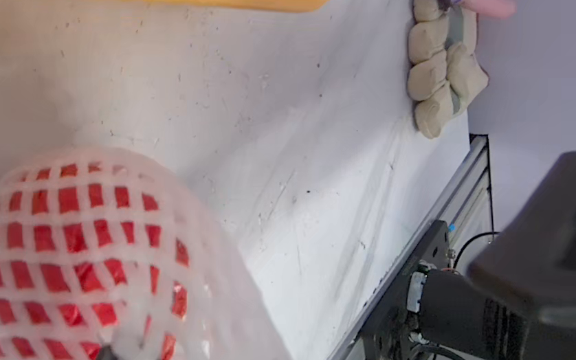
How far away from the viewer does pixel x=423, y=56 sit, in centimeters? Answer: Its depth is about 50.0 cm.
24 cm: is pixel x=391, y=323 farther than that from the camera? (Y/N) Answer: Y
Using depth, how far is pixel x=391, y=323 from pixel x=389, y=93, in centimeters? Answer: It's about 19.1 cm.
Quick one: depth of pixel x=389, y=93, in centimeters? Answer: Pixel x=389, y=93 sits about 46.6 cm away.
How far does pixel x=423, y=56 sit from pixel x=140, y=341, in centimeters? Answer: My estimate is 45.8 cm.
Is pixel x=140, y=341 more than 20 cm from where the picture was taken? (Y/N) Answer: N
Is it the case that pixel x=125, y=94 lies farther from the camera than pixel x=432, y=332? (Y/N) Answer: N
